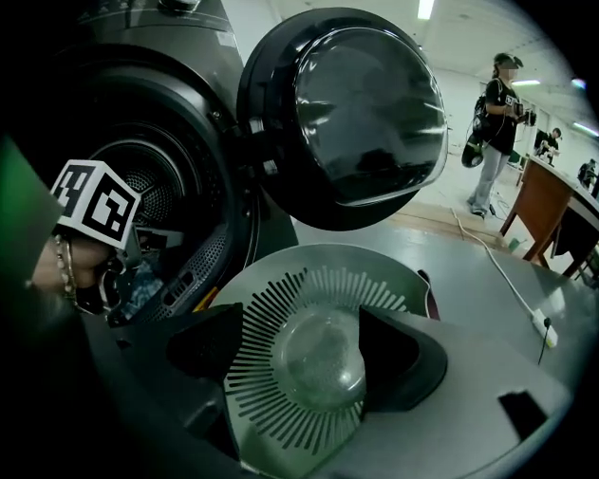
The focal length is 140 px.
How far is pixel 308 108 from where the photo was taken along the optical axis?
14.0 centimetres

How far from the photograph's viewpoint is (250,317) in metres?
0.272

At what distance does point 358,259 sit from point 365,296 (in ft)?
0.364

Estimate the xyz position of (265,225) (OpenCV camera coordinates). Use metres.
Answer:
(-0.073, -0.031, 0.302)

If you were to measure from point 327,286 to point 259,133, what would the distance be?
33.5 cm

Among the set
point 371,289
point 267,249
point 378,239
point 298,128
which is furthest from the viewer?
point 378,239

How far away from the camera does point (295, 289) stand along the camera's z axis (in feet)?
1.081

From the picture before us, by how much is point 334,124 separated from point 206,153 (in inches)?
7.83

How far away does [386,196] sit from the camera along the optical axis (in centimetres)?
22.8

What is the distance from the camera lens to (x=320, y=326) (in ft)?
1.239

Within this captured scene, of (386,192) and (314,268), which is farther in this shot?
(314,268)

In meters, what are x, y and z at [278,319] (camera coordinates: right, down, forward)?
(-0.055, 0.211, 0.349)

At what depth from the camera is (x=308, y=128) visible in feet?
0.501

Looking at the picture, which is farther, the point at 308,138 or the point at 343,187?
the point at 343,187

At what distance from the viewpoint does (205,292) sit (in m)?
0.223

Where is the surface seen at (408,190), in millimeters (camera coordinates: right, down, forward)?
(218, -98, 236)

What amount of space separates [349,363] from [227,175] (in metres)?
0.514

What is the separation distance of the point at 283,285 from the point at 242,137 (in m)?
0.285

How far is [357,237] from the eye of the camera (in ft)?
1.974

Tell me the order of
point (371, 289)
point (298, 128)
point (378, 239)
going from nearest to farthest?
point (298, 128) < point (371, 289) < point (378, 239)

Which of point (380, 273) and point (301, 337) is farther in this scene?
point (301, 337)

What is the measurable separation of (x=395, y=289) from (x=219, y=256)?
0.319 metres

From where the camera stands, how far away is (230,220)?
0.823ft
